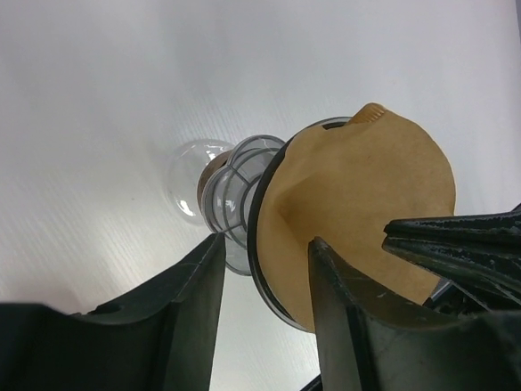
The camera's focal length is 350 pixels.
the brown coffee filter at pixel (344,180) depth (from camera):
15 centimetres
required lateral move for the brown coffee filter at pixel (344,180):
Right
